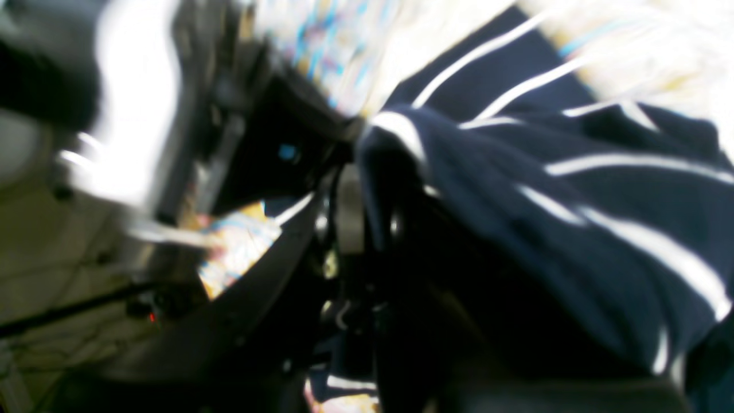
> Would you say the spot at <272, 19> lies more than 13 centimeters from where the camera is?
yes
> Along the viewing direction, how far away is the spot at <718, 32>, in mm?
131 millimeters
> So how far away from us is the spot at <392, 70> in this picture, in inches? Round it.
7 inches
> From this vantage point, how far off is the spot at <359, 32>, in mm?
167 millimeters
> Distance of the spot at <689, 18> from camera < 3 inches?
no
